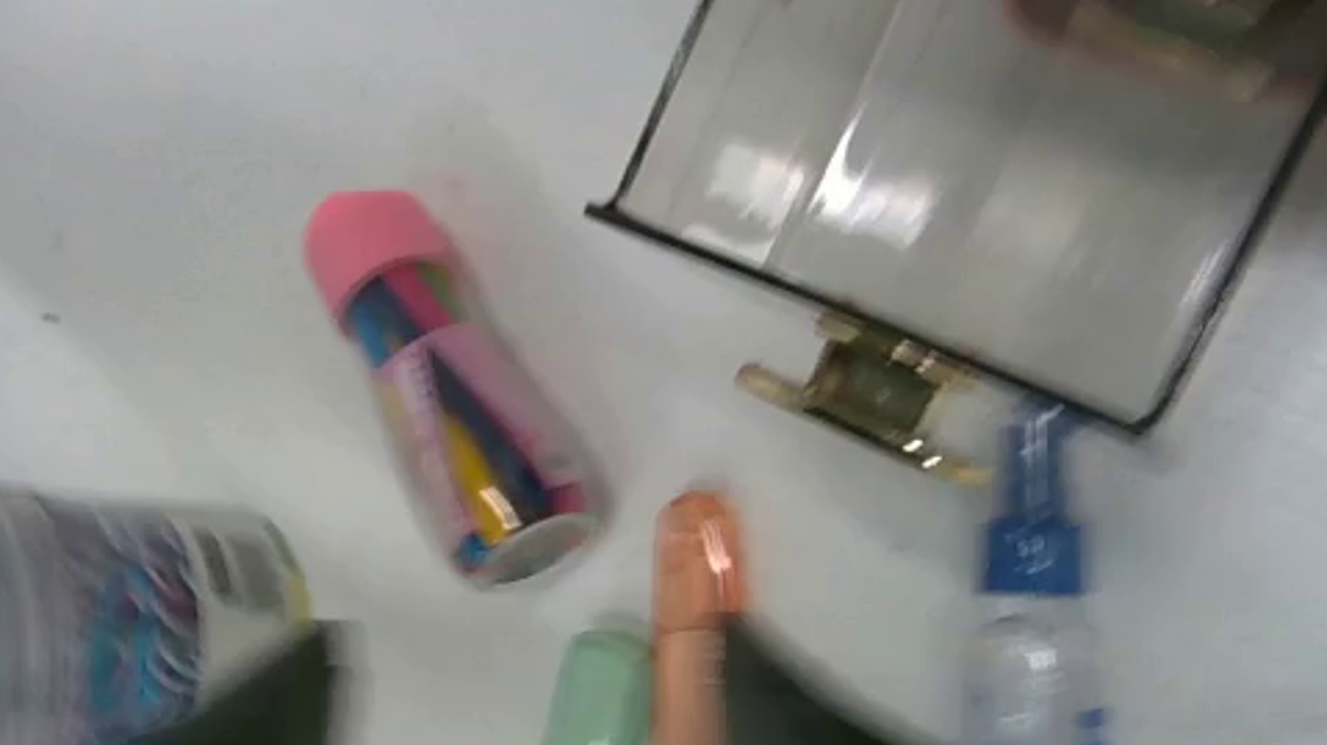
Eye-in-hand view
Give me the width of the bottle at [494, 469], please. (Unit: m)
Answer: 0.039 m.
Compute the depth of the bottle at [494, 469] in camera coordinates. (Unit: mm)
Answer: 292 mm.
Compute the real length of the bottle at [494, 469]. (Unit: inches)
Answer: 4.9 in.
